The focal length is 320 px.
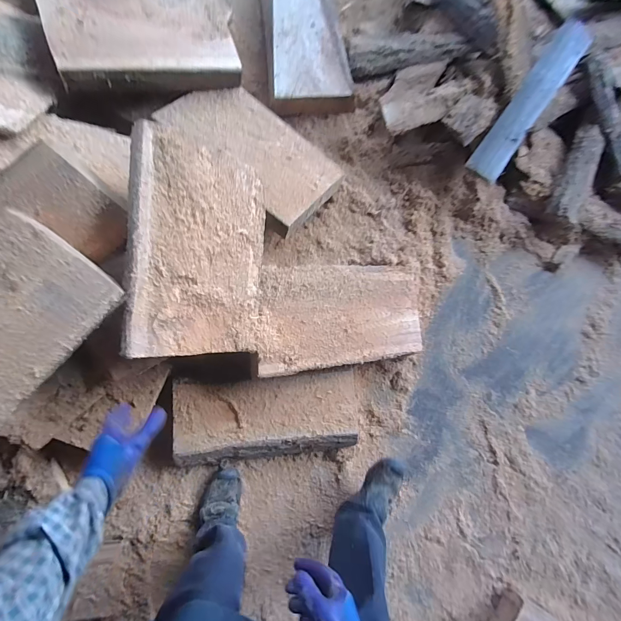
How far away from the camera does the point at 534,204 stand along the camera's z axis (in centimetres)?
111.1

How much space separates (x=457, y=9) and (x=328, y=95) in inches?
20.08

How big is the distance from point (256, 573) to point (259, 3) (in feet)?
6.180

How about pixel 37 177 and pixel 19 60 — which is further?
pixel 19 60

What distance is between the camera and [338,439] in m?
0.935

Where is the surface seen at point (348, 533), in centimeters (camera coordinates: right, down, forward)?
(9.4, 54.4, 78.0)

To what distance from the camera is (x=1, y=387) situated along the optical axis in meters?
0.618

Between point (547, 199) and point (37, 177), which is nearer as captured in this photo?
point (37, 177)

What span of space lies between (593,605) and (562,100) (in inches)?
64.74

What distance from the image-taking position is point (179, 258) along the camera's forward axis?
2.292 feet

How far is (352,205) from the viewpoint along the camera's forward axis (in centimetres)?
107.5

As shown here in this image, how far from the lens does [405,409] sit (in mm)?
1033

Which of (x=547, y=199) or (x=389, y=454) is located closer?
(x=389, y=454)

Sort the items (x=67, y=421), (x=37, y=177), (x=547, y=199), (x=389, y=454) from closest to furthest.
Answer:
1. (x=37, y=177)
2. (x=67, y=421)
3. (x=389, y=454)
4. (x=547, y=199)

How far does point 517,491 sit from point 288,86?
1496 millimetres

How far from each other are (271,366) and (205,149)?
0.544 metres

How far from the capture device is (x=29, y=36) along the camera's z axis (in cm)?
83.8

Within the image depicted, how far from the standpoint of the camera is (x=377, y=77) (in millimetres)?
1107

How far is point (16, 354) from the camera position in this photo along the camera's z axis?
0.621m

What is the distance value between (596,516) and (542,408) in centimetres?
38.8

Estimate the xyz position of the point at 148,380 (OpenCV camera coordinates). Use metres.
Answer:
(-0.445, 0.191, 0.878)

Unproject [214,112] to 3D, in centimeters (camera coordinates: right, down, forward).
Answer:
(-29.0, -60.2, 97.2)

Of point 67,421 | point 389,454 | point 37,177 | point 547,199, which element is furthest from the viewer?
point 547,199
